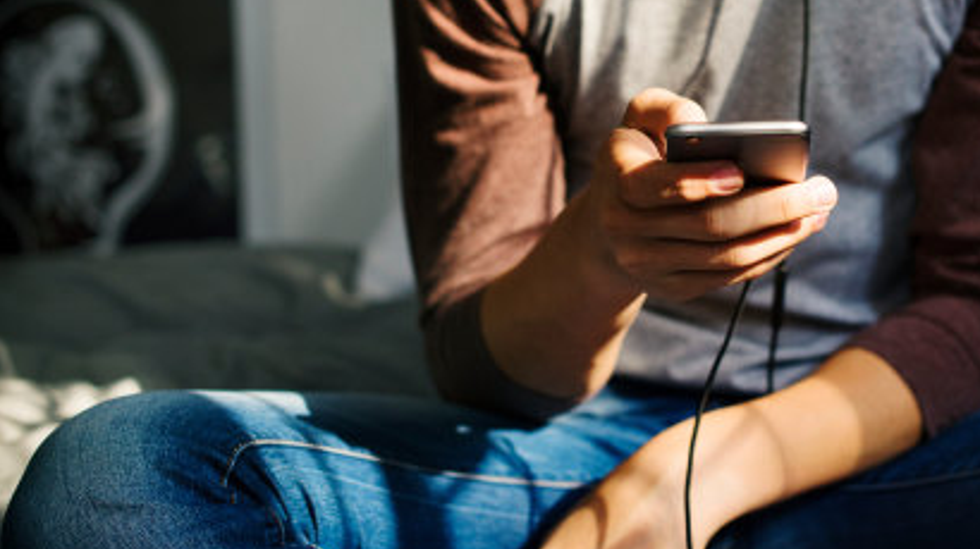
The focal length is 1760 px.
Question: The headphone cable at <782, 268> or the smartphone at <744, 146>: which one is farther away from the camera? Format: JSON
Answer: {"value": "headphone cable"}

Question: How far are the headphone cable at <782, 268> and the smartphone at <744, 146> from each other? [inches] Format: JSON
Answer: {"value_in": 10.0}

